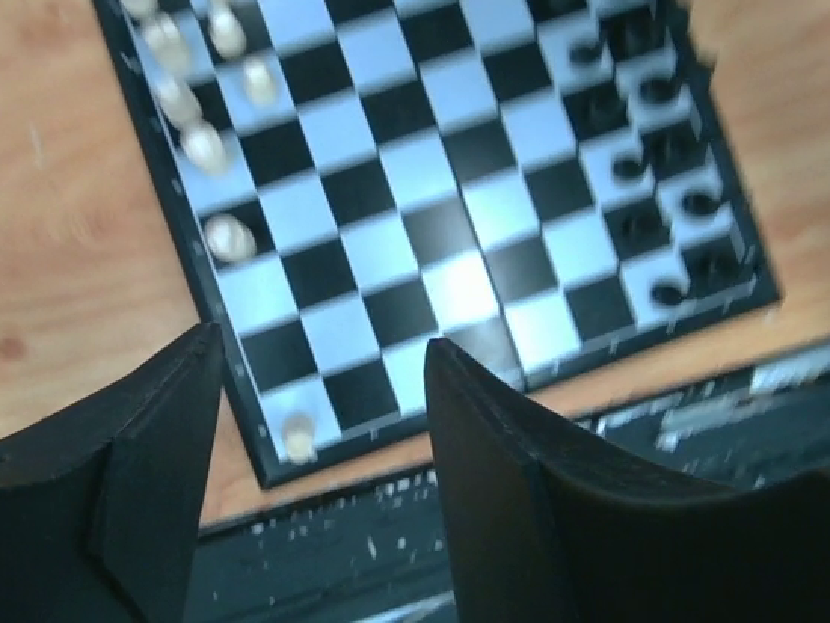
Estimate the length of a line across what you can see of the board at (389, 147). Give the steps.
Real span ≈ 28.1 cm
Opposite edges: (170, 225), (689, 42)
Span in pixels = √((689 - 170)² + (225 - 42)²) = 550 px
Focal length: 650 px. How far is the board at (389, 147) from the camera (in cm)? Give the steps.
Distance = focal length · real span / span in pixels = 650 · 28.1 / 550 = 33.2 cm
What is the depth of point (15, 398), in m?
0.332
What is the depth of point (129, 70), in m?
0.321
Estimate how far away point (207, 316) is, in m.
0.320
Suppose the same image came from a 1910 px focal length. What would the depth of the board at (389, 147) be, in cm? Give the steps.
Distance = focal length · real span / span in pixels = 1910 · 28.1 / 550 = 97.6 cm
